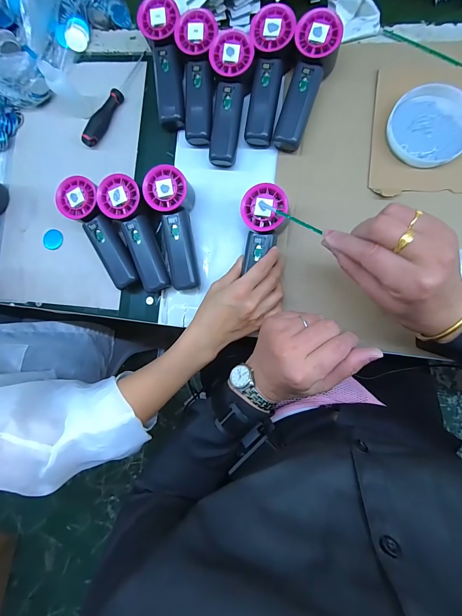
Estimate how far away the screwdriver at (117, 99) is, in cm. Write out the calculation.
Opposite edges: (142, 52), (89, 147)
Real span across the view ~ 16.1 cm
Span in the image = sqrt((142 - 89)**2 + (147 - 52)**2) = 109 px
Focal length ~ 290 px
Distance from the camera = focal length * real span / span in the image = 290 * 16.1 / 109 = 42.8 cm
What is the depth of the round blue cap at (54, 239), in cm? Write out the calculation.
Opposite edges: (53, 228), (53, 250)
Real span across the view ~ 3.3 cm
Span in the image = 250 - 228 = 22 px
Distance from the camera = focal length * real span / span in the image = 290 * 3.3 / 22 = 43.5 cm
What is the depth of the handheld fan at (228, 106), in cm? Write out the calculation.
Opposite edges: (231, 28), (231, 166)
Real span across the view ~ 18.7 cm
Span in the image = 166 - 28 = 138 px
Distance from the camera = focal length * real span / span in the image = 290 * 18.7 / 138 = 39.3 cm
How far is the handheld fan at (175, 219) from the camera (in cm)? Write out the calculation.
Opposite edges: (157, 165), (197, 288)
Real span across the view ~ 17.2 cm
Span in the image = sqrt((197 - 157)**2 + (288 - 165)**2) = 129 px
Distance from the camera = focal length * real span / span in the image = 290 * 17.2 / 129 = 38.7 cm
